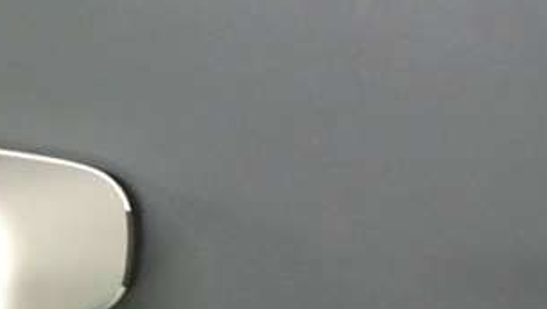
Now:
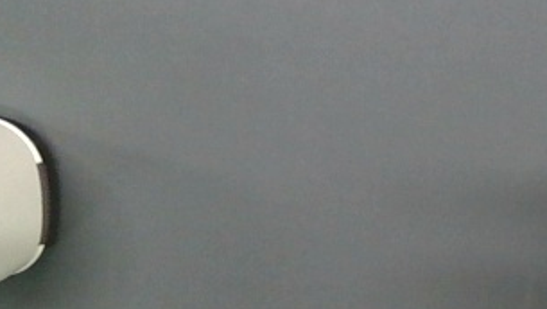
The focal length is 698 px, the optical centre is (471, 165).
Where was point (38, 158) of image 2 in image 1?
[127, 207]
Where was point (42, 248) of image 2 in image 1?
[123, 290]
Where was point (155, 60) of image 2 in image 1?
[236, 120]
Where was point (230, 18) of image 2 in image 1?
[306, 85]
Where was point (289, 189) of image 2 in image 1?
[350, 243]
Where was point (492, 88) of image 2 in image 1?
[543, 155]
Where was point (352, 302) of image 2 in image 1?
out of view
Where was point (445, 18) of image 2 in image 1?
[501, 90]
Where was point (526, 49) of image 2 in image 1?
out of view
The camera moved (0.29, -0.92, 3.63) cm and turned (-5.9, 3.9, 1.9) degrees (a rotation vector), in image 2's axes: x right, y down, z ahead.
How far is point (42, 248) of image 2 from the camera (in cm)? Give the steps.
Match in image 1: (123, 290)
Lens distortion: too large to triangulate
Estimated depth ≈ 57.6 cm
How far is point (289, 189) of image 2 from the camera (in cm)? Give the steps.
Match in image 1: (350, 243)
Lens distortion: small
With the camera's turn undone = (350, 243) rotated by (5.9, -3.9, -1.9) degrees = (303, 176)
Shift in x = 303 - 289 = 14 px
Pixels from centre = 303 - 471 = -168 px
Depth = (focal length × move right - pixels from centre × move ahead) / shift = (698 × 0.29 - (-168) × 3.63) / 14 = (202.42 - (-609.84)) / 14 = 812.26 / 14 = 58.0 cm
